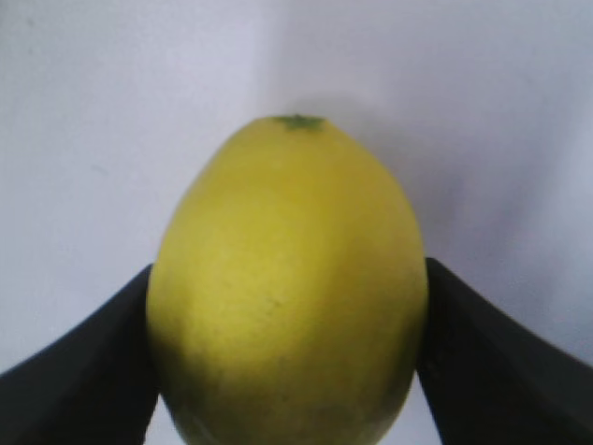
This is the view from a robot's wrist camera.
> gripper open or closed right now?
partly open, around the fruit
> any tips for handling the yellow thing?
grip gently, don't squash it
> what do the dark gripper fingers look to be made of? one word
rubber
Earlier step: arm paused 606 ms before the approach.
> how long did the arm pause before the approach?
606 ms
> Tell me how far it is between the spot at pixel [462, 122] and the lemon at [288, 287]. [cm] Digits only.
8.7
> Please compare the spot at pixel [362, 193] and the spot at pixel [462, 122] and say which is nearer to the camera.
spot at pixel [362, 193]
> Under 15 cm from the camera, the spot at pixel [343, 329]? Write 1 for yes and 0 for no.
1
> What distance is the lemon at [288, 287] from the camera at? [cm] Digits only.
8.1
